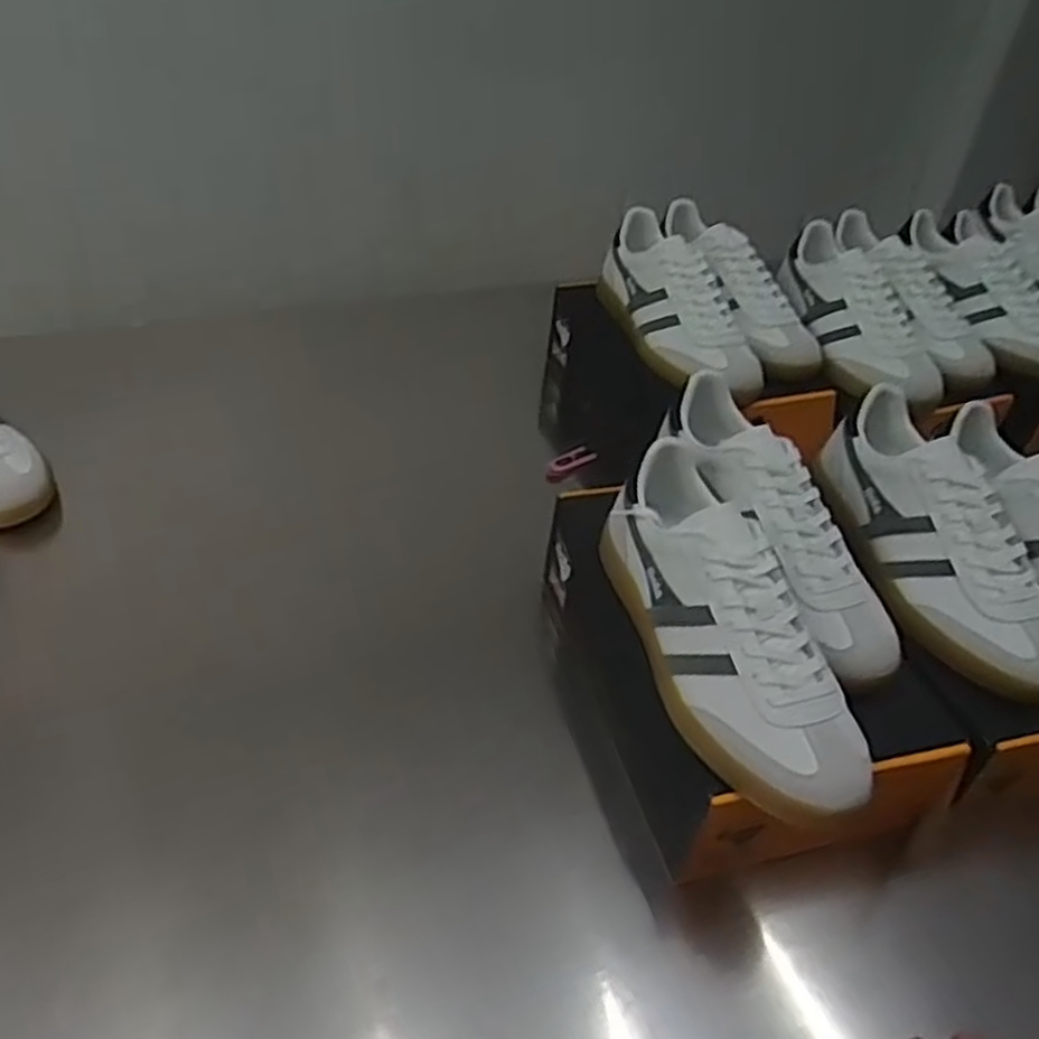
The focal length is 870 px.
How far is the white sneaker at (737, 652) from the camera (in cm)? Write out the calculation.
Opposite edges: (656, 439), (841, 816)
Physical span parallel to the image plane ≈ 28.8 cm
Span in the image = √((841 − 656)² + (816 − 439)²) = 420 px
Distance from the camera = focal length × physical span ÷ span in the image = 870 × 28.8 ÷ 420 = 59.7 cm
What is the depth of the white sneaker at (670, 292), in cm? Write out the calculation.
Opposite edges: (627, 210), (753, 398)
Physical span parallel to the image plane ≈ 25.0 cm
Span in the image = √((753 − 627)² + (398 − 210)²) = 226 px
Distance from the camera = focal length × physical span ÷ span in the image = 870 × 25.0 ÷ 226 = 96.2 cm
